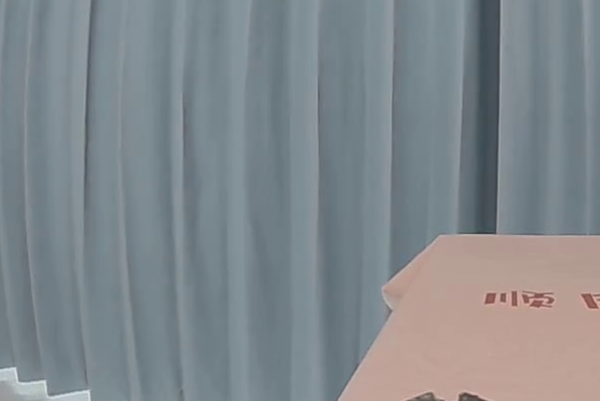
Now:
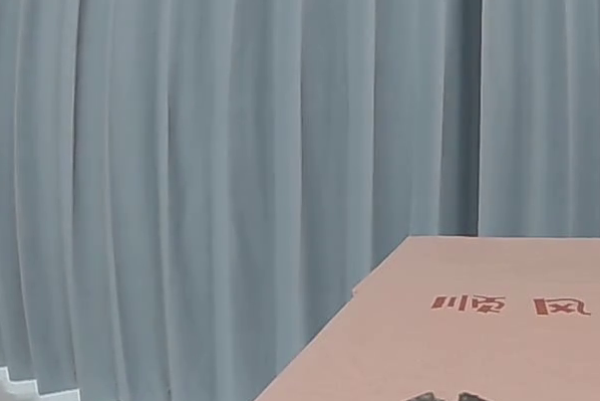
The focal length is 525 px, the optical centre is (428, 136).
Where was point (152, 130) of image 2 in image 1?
[166, 129]
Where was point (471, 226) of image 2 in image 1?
[490, 225]
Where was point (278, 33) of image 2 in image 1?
[295, 33]
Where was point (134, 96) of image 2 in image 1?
[149, 96]
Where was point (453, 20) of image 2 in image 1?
[471, 21]
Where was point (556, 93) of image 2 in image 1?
[573, 94]
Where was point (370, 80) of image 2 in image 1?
[389, 80]
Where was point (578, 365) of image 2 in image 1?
out of view
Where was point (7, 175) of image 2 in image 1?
[17, 174]
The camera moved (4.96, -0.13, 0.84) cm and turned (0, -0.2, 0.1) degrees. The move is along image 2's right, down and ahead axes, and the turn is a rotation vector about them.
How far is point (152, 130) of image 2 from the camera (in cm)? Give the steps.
In image 1: (166, 129)
Lens distortion: too large to triangulate
Estimated depth ≈ 138.3 cm
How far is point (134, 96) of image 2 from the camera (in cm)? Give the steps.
In image 1: (149, 96)
Lens distortion: too large to triangulate
Estimated depth ≈ 138.6 cm
